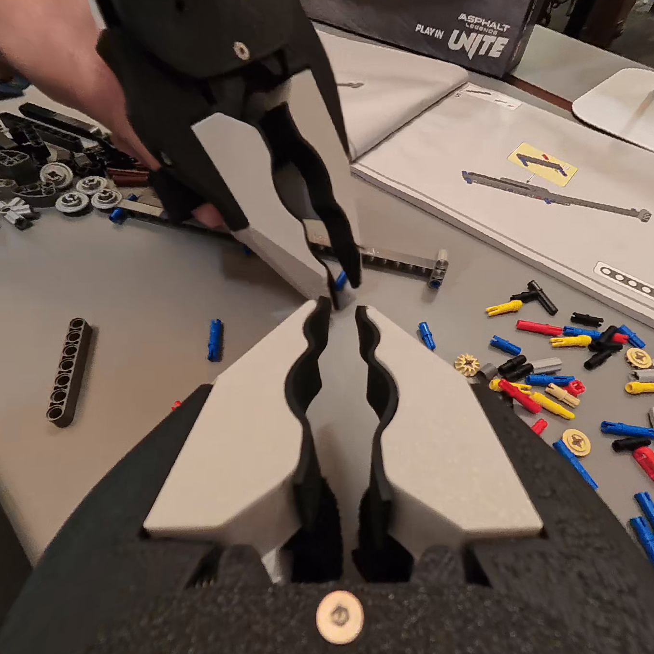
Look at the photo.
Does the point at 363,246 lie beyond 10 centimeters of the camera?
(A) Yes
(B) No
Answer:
A
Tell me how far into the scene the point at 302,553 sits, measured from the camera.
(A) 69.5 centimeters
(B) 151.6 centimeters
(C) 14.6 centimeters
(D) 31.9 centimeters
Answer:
C
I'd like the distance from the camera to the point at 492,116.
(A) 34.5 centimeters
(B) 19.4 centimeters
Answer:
A
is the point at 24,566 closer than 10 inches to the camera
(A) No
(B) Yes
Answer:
B
